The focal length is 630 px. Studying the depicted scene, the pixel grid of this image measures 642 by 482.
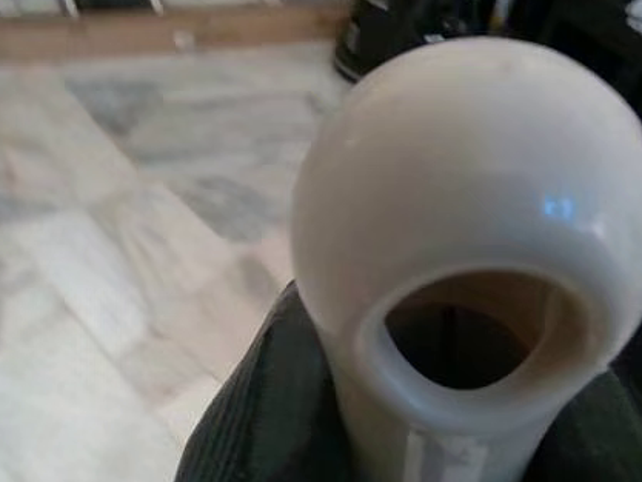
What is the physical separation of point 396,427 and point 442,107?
30 mm

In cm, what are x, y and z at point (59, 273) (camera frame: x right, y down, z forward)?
(-44.9, 5.7, 111.8)

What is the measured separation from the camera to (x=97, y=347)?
101.9cm

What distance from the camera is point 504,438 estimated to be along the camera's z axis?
0.193 ft

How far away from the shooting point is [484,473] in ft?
0.204

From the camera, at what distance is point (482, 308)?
0.061 meters

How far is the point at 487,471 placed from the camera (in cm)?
6.2

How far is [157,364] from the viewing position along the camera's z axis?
3.310ft

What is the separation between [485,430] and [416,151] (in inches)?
1.06

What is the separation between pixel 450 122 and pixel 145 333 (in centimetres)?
104.7

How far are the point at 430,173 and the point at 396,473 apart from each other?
3.1 cm

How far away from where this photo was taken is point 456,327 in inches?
2.44

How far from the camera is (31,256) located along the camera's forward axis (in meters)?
1.139

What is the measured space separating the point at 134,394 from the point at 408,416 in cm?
97.8

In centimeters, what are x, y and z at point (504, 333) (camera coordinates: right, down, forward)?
(1.8, 0.9, 6.1)

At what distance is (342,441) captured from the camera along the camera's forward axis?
0.211 ft

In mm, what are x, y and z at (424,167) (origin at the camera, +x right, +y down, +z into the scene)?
(10, -7, 58)
